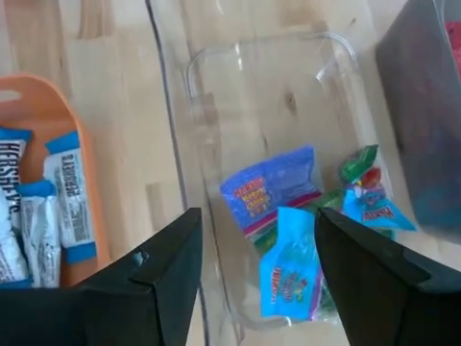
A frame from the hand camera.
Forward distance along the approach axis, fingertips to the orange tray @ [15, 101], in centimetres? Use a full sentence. In the gripper's forward direction, the gap from the tips to the orange tray measures 11.6 cm.
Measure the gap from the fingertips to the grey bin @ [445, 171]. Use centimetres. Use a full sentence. Distance from the claw tips to the grey bin is estimated at 15.8 cm.
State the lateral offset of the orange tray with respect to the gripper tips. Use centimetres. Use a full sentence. The TCP must translate sideways to align with the orange tray, by 16.1 cm left.
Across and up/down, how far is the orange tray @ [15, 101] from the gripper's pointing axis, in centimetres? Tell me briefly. It's 16.1 cm left and 2.6 cm up.
